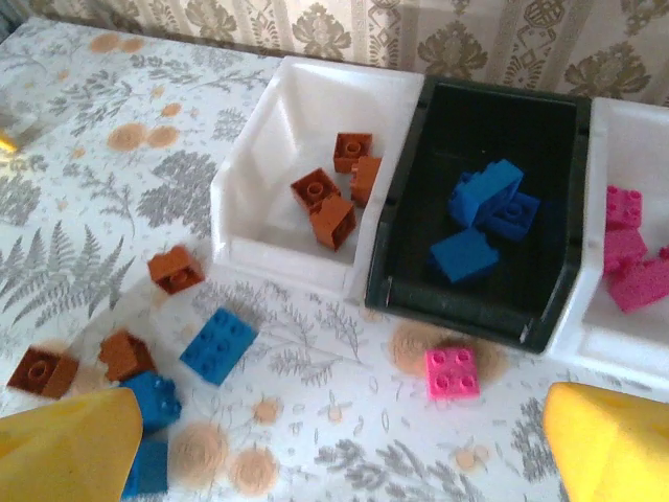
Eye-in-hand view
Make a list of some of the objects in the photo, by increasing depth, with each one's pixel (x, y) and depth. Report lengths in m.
- blue toy brick: [147, 475], 0.259 m
- pink toy brick: [451, 372], 0.269 m
- pink toy brick: [646, 282], 0.269 m
- blue toy brick: [158, 403], 0.269 m
- pink toy brick: [623, 248], 0.281 m
- brown toy brick: [125, 356], 0.284 m
- blue toy brick: [478, 196], 0.285 m
- blue toy brick: [462, 256], 0.290 m
- blue toy brick: [224, 338], 0.296 m
- white plastic bin: [629, 141], 0.297 m
- brown toy brick: [41, 372], 0.303 m
- pink toy brick: [623, 207], 0.307 m
- brown toy brick: [174, 271], 0.312 m
- blue toy brick: [513, 221], 0.315 m
- brown toy brick: [335, 221], 0.316 m
- brown toy brick: [365, 170], 0.334 m
- black plastic bin: [457, 127], 0.340 m
- brown toy brick: [309, 190], 0.347 m
- white plastic bin: [258, 227], 0.348 m
- brown toy brick: [349, 146], 0.363 m

